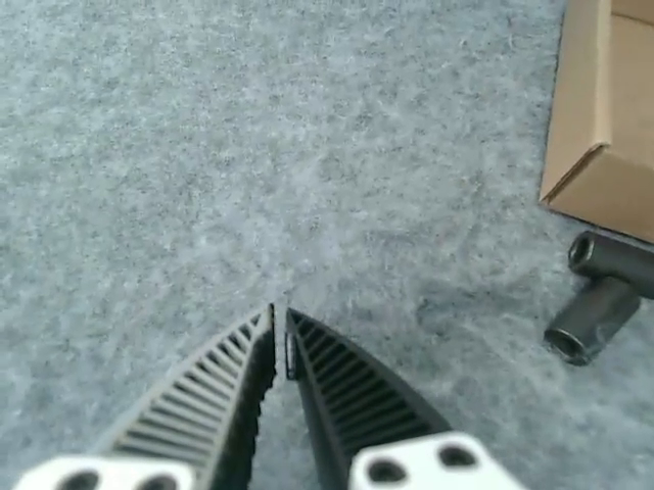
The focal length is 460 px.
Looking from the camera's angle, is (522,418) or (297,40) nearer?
(522,418)

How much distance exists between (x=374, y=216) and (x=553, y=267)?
75 mm

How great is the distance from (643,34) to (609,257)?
180mm

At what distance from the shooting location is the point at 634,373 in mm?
170

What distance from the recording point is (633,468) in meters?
0.156

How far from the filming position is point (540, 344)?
0.174m

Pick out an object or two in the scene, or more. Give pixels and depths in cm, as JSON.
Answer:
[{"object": "grey counter", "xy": [204, 153], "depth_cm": 20.9}]

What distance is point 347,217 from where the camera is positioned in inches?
7.73

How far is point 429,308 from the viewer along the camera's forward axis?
7.05 inches

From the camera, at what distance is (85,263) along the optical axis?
0.185 m

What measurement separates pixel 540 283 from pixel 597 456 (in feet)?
0.210

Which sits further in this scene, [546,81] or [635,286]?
[546,81]

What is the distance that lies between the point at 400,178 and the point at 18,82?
0.635 feet

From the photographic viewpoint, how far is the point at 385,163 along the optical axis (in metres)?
0.210

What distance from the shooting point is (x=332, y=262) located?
187 mm

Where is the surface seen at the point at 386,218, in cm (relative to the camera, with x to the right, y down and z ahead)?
(2.6, -1.3, 19.7)

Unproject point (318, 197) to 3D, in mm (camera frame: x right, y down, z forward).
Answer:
(-3, -23, 201)
